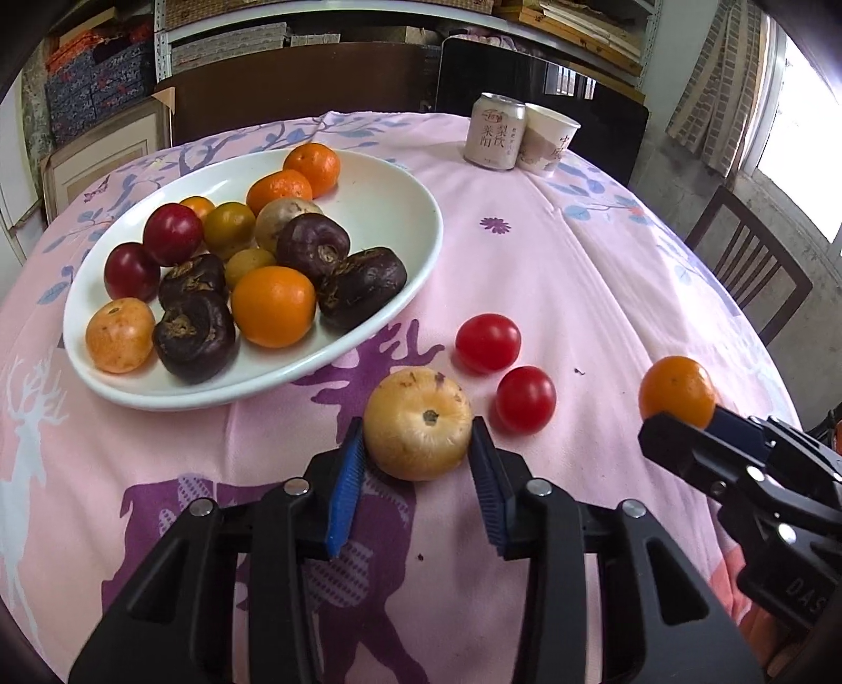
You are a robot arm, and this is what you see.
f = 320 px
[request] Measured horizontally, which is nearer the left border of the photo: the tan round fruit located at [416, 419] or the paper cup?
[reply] the tan round fruit
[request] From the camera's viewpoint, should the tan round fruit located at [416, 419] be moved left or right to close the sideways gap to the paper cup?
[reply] right
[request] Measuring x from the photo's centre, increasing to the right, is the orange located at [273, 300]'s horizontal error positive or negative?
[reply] negative
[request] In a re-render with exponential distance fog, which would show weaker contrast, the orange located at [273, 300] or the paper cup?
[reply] the paper cup
